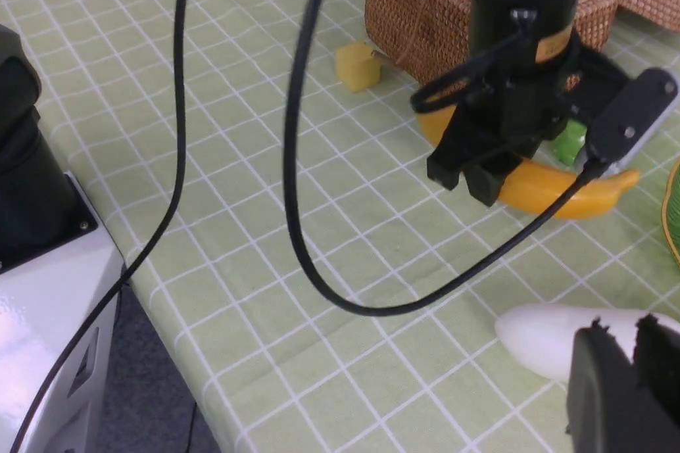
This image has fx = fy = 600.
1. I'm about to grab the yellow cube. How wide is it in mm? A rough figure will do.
47 millimeters
